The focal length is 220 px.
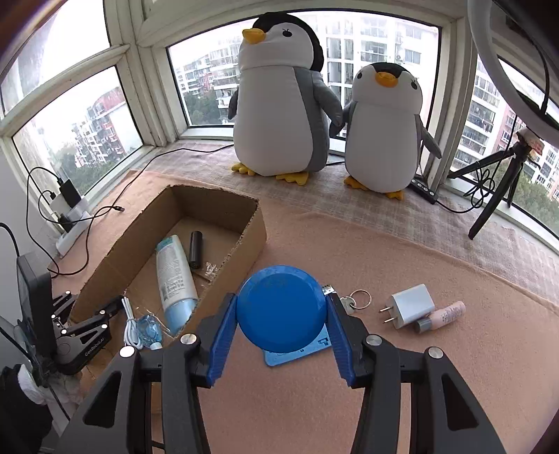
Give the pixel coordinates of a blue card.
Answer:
(300, 349)

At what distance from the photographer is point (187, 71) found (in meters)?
0.41

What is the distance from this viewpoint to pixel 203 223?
1.021 ft

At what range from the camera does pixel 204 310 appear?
0.18 m

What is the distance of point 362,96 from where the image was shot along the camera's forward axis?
234 mm

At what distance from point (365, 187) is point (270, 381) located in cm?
31.4

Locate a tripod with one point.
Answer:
(502,186)

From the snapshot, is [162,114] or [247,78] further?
[162,114]

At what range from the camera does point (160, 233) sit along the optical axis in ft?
0.97

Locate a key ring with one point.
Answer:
(360, 300)

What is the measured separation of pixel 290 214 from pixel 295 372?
0.692 feet

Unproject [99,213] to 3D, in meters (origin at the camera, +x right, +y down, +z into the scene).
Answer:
(-0.445, -0.071, 0.388)

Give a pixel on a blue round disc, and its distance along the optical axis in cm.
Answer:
[281, 308], 10.8 cm

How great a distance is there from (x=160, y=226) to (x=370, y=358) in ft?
1.05

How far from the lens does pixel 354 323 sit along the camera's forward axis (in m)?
0.09

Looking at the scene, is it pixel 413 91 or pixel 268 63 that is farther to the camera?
pixel 268 63

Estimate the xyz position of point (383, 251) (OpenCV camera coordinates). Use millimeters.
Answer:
(133, 12, 259)

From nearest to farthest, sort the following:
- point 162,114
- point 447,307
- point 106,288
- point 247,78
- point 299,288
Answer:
1. point 299,288
2. point 447,307
3. point 106,288
4. point 247,78
5. point 162,114

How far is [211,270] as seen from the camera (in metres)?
0.26

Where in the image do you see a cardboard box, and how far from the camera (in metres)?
(252, 227), 0.221 metres

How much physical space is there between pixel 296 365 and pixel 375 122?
31.6cm

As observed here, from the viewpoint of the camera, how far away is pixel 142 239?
267 millimetres

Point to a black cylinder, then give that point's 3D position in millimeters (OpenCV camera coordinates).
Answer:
(196, 250), at (-108, 10, 262)
